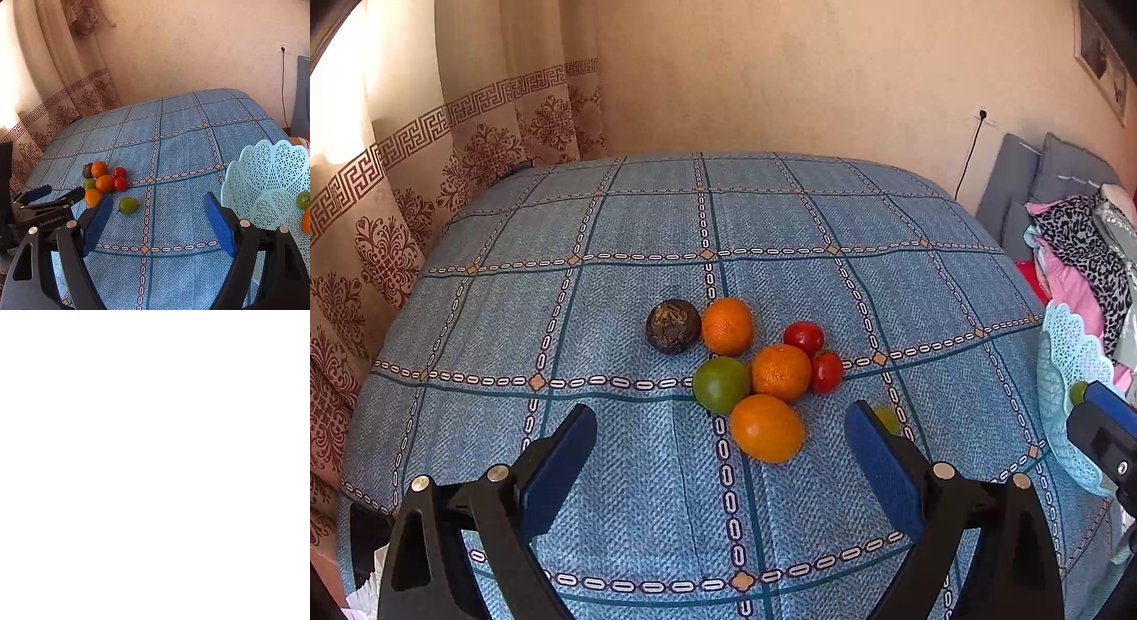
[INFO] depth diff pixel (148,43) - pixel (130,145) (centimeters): 49
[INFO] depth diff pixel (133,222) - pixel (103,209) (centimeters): 12
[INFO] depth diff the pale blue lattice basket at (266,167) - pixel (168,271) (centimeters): 3
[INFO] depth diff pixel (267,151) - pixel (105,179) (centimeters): -9
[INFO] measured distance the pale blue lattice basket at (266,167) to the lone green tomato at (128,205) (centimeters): 23
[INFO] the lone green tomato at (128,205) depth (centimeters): 22
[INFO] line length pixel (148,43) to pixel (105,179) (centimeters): 107
